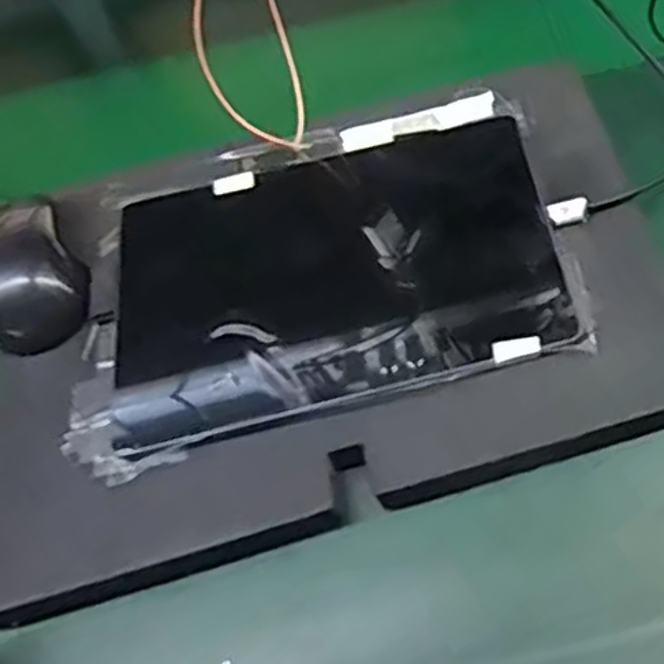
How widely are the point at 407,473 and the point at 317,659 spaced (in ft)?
0.31

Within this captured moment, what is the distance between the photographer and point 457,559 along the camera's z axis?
44.0cm

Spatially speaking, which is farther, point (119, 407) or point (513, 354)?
point (119, 407)

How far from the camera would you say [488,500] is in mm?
446

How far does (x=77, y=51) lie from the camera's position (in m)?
0.81

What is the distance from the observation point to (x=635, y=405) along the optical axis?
1.372ft

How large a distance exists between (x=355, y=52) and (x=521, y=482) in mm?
372

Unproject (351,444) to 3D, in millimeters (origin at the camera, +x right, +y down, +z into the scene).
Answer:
(14, 56, 449)

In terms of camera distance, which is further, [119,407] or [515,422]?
[119,407]

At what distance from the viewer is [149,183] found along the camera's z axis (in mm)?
565

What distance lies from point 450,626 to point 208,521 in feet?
0.42

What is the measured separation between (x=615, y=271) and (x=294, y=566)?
230 millimetres

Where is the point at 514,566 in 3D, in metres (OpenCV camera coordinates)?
(0.094, 0.116, 0.431)

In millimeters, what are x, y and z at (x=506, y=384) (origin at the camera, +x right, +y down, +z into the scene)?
(92, 27, 437)

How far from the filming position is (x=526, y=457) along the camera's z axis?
0.43 m

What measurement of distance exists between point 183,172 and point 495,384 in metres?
0.25

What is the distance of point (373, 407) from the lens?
452 mm

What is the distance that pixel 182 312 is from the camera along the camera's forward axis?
1.701 feet

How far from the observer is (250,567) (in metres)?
0.46

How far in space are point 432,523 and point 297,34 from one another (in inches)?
15.17
